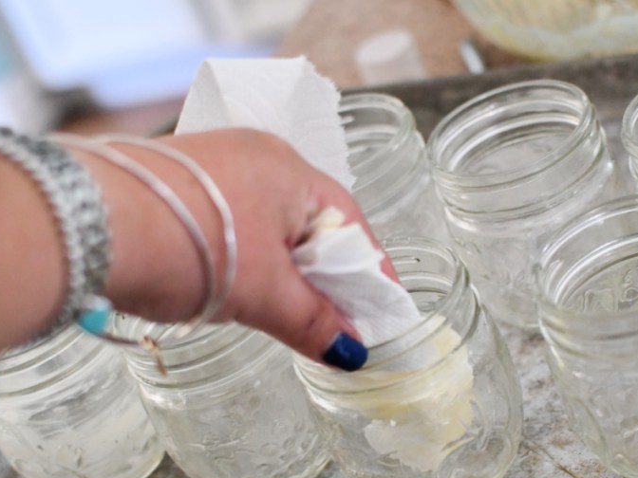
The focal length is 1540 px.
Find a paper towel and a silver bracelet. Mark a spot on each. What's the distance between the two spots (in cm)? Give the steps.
Paper towel: pixel (271, 107), depth ≈ 53.2 cm
Silver bracelet: pixel (103, 305), depth ≈ 46.9 cm
Offset in the image plane ≈ 8.3 cm
Depth offset = 53.2 − 46.9 = 6.3 cm
Straight-line distance = √(offset in the image plane² + depth offset²) = √(8.3² + 6.3²) = 10.4 cm
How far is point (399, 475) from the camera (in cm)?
56.6
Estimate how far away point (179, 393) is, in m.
0.60
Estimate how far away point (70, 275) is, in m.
0.46
